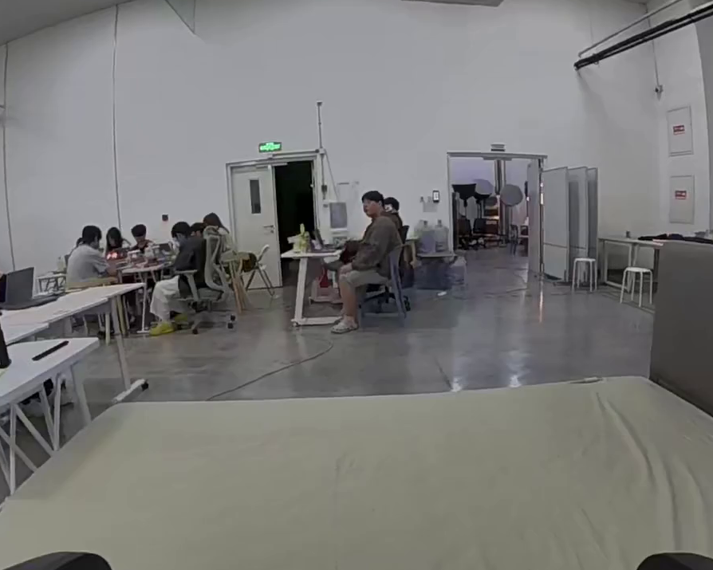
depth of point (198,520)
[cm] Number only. 80.2
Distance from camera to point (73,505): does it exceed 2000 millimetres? no
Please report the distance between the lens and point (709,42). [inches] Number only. 211.4
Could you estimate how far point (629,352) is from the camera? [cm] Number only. 316.4
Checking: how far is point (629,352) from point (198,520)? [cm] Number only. 344.2
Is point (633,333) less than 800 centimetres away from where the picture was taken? yes
